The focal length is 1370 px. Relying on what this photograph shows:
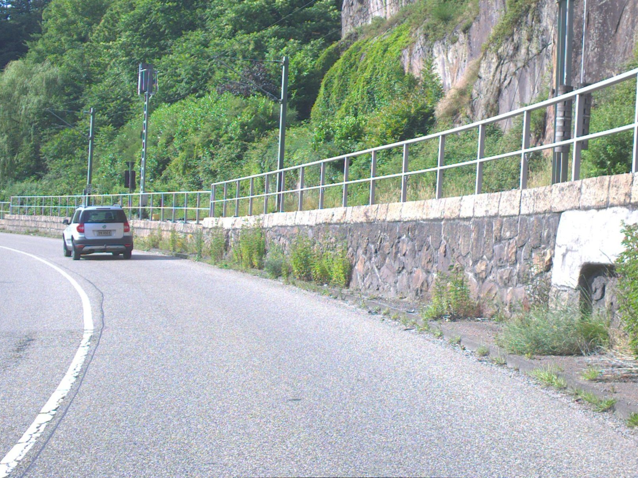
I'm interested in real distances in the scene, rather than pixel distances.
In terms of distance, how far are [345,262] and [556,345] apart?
12.6m

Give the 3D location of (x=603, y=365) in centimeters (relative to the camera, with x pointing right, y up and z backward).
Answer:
(255, -113, -1221)

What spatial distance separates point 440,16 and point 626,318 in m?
55.3

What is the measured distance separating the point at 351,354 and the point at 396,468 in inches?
257

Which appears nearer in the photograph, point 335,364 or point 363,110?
point 335,364

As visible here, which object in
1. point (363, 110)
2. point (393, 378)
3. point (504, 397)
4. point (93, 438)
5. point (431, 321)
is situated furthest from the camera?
point (363, 110)

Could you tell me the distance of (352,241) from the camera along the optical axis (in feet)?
82.5

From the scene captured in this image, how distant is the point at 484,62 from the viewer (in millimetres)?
50949

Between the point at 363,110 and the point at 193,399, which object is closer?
the point at 193,399

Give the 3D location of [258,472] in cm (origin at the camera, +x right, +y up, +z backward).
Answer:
(-36, -139, -816)

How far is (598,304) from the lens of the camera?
1389 cm

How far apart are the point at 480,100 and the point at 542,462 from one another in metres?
41.7

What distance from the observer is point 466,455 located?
28.5ft

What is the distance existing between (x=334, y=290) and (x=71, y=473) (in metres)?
16.5

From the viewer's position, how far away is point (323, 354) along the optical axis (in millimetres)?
14783

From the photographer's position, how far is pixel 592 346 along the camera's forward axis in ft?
43.3

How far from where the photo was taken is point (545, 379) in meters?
11.8

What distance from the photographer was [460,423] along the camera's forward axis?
999cm

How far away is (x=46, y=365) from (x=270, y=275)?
57.2 feet

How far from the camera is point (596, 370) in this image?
40.1 feet

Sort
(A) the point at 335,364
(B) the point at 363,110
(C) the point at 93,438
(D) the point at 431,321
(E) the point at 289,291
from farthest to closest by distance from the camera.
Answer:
(B) the point at 363,110 > (E) the point at 289,291 > (D) the point at 431,321 > (A) the point at 335,364 > (C) the point at 93,438

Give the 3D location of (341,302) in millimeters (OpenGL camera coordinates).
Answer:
(382, -1047, -22787)
